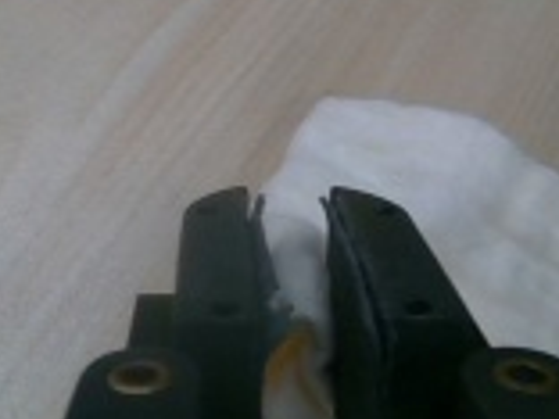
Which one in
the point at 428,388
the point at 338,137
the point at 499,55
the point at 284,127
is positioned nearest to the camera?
the point at 428,388

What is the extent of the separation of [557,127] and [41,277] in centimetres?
11.6

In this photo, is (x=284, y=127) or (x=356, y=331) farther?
(x=284, y=127)

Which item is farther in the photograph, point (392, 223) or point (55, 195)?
point (55, 195)

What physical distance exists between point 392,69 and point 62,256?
0.269 ft

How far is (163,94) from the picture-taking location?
14.6 cm

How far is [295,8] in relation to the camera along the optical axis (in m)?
0.167

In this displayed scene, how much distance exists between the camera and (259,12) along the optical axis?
16.3 cm

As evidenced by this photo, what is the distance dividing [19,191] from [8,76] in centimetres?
2.4

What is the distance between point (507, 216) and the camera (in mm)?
119

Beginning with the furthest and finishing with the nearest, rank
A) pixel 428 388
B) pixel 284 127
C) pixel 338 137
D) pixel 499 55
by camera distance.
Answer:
1. pixel 499 55
2. pixel 284 127
3. pixel 338 137
4. pixel 428 388

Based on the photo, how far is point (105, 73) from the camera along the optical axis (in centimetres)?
14.4

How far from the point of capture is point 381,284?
0.079 metres

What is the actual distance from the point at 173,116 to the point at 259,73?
22mm

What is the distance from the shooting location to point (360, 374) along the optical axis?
3.16 inches

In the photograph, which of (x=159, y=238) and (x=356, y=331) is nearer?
(x=356, y=331)

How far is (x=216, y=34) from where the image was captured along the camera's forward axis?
157 millimetres

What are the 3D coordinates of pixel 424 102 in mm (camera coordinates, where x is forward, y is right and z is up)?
(166, 30, 23)

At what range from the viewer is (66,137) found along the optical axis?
0.445 ft

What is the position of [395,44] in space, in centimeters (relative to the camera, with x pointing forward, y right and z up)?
(17.1, 2.5, 3.6)

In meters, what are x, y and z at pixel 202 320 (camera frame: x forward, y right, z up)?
(0.074, -0.007, -0.011)
